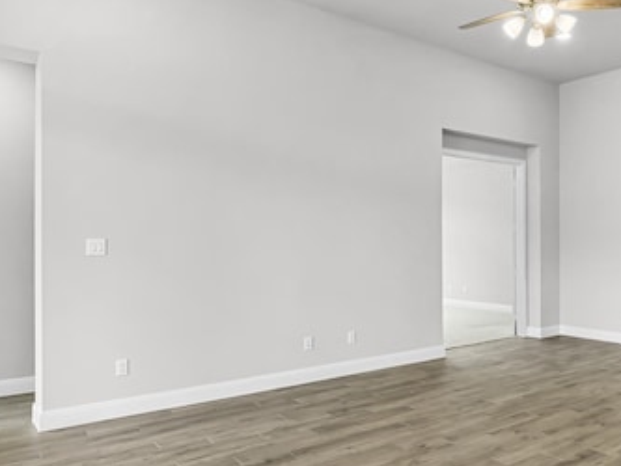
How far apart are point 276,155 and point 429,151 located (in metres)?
1.85

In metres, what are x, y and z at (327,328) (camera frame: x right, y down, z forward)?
(0.18, 0.91, 5.35)

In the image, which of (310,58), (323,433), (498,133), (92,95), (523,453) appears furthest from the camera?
(498,133)

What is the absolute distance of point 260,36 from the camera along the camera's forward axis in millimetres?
5145

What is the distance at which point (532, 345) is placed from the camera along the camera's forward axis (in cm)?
649

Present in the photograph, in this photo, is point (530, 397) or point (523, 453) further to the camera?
point (530, 397)

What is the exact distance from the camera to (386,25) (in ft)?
18.7

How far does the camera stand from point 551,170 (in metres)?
7.20

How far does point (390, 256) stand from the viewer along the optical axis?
578 centimetres

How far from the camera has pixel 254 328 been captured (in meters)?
4.99

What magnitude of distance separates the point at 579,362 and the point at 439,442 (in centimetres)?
284

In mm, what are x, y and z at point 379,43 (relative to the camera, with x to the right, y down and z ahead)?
(727, -1921, 5796)

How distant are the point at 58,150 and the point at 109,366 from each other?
1561 millimetres

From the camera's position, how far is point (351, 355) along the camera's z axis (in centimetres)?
549

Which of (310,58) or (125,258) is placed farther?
(310,58)

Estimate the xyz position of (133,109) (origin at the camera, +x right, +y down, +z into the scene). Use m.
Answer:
(-1.26, -0.91, 4.59)

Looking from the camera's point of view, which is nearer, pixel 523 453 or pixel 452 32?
pixel 523 453

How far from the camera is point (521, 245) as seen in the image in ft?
23.7

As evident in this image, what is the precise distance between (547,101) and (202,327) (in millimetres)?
5345

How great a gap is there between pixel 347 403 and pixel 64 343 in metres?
2.05

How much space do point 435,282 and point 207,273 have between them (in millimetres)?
2523

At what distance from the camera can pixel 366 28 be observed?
5.71 meters

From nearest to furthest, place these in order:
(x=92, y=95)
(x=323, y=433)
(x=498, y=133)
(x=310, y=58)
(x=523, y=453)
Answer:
1. (x=523, y=453)
2. (x=323, y=433)
3. (x=92, y=95)
4. (x=310, y=58)
5. (x=498, y=133)
